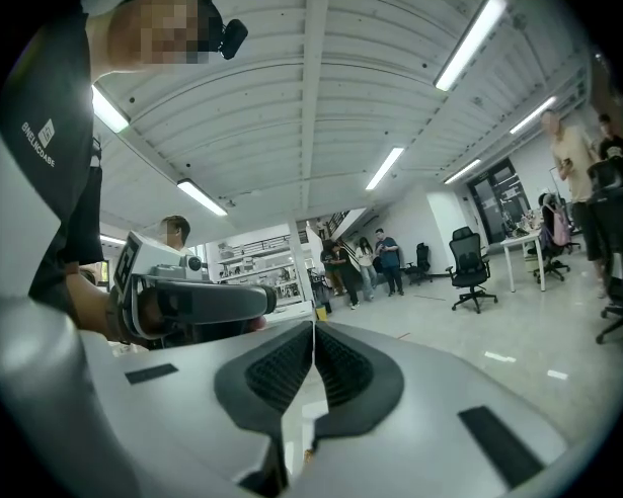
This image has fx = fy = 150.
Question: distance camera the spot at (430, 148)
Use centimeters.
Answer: I'd say 231 centimeters.

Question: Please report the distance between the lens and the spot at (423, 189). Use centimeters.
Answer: About 351 centimeters.

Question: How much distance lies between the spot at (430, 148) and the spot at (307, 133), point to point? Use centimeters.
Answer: roughly 265 centimeters

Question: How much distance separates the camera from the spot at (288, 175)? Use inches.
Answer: Looks like 104 inches.

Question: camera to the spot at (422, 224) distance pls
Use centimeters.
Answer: It's 378 centimeters away.

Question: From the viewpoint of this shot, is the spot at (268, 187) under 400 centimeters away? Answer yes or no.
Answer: Yes

